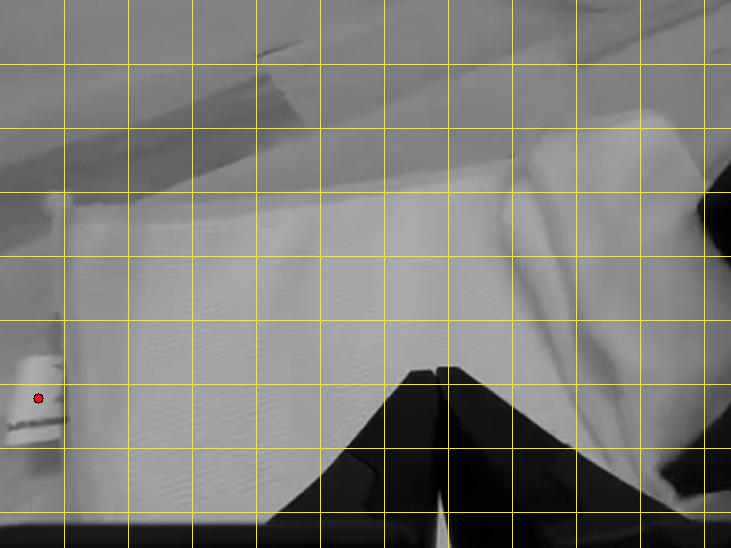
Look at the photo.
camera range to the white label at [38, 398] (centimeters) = 17
